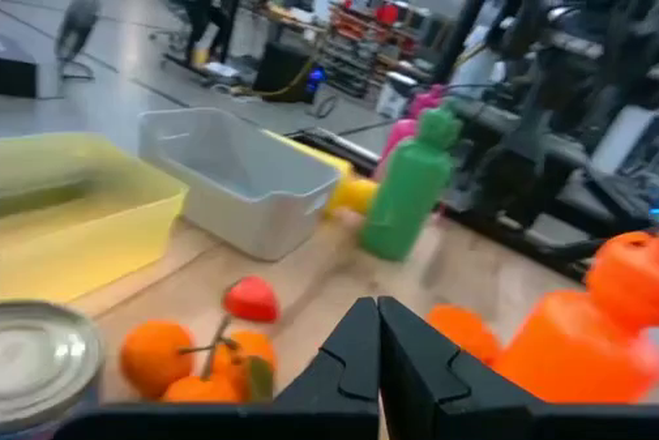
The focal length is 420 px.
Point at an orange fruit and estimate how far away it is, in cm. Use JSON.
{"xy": [154, 364], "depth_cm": 23.9}
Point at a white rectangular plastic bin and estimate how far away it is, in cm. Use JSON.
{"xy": [270, 170], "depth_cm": 52.3}
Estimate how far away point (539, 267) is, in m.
0.692
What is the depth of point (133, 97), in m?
3.356
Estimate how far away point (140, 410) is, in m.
0.035
